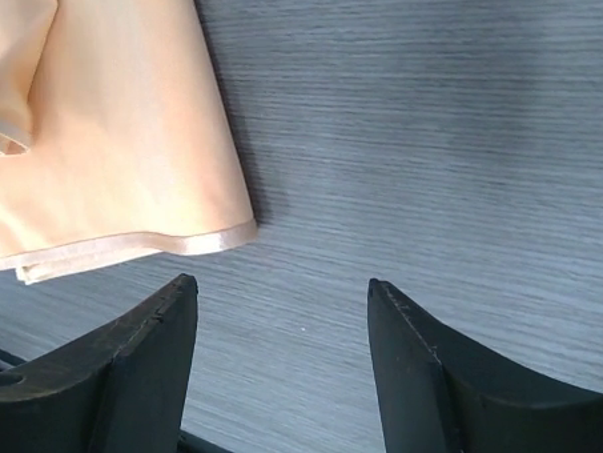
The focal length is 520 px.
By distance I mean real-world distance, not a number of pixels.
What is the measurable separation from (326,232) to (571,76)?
0.111 m

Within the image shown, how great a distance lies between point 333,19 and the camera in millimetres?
195

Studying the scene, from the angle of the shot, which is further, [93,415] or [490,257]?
[490,257]

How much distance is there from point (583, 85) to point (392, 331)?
11.0 cm

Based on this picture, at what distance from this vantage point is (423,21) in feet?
0.593

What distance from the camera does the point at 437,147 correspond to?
19.5cm

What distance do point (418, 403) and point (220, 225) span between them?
0.479 feet

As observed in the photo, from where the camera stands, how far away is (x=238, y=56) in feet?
0.720

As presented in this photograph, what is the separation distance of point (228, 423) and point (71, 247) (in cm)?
14.5

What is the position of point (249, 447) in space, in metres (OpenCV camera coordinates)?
(-0.031, 0.133, 0.312)

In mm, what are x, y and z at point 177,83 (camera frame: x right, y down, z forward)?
(-55, -63, 229)

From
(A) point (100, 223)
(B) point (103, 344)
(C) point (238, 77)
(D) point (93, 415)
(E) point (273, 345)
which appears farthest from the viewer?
(A) point (100, 223)

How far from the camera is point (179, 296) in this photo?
0.125 m

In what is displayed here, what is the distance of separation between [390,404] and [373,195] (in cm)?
11.2

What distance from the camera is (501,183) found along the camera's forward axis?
18.8 cm

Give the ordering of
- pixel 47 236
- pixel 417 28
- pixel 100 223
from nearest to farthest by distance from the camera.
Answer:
pixel 417 28 < pixel 100 223 < pixel 47 236

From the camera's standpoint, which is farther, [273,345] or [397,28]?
[273,345]

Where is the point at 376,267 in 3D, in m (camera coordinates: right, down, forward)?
(0.032, 0.018, 0.226)

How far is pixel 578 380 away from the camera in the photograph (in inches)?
7.94

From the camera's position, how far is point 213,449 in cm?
34.0

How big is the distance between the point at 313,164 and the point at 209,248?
57 millimetres

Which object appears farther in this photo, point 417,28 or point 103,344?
point 417,28

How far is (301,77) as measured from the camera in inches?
8.27
